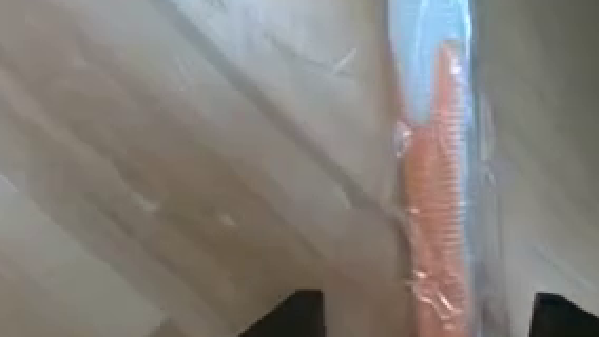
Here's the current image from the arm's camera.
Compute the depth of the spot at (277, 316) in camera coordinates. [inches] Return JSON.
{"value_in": 3.7}
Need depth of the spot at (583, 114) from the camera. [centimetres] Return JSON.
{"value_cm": 11.6}
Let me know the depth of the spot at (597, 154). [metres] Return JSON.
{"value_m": 0.116}
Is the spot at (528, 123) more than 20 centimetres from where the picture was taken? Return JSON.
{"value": false}
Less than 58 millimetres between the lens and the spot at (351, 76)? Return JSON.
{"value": false}
